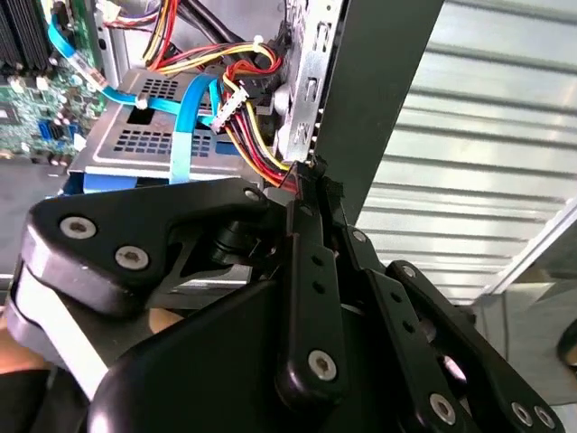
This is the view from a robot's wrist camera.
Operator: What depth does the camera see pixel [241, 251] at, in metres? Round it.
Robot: 0.11m
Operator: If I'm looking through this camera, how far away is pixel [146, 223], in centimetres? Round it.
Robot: 8cm
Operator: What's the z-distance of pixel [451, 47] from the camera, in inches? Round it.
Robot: 12in
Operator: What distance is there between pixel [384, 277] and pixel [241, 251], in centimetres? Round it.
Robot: 4cm
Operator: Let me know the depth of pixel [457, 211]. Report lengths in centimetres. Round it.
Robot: 47cm
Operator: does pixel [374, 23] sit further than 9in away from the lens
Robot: No
